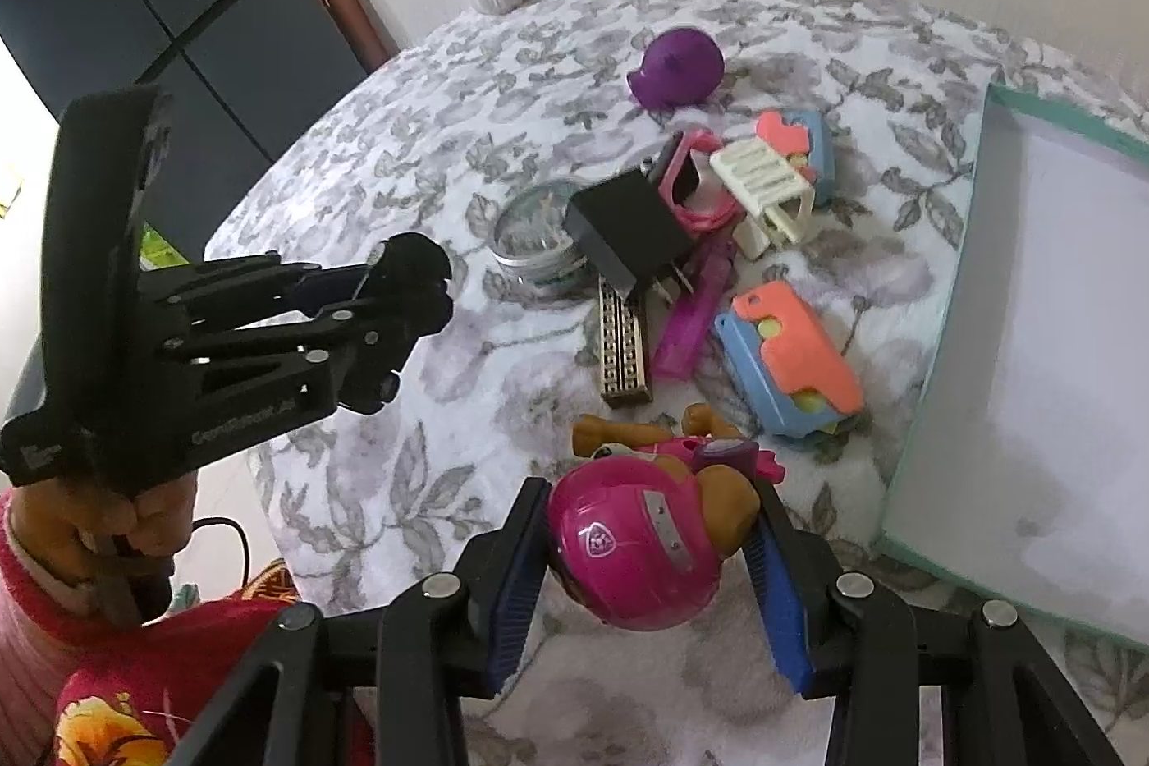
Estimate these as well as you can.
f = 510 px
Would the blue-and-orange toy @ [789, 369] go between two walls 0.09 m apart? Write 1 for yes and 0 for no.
1
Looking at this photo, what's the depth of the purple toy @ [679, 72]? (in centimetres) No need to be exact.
Roughly 31 cm.
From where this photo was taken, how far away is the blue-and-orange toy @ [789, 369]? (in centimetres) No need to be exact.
Roughly 19 cm.
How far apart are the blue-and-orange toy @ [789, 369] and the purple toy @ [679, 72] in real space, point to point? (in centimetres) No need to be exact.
Roughly 23 cm.
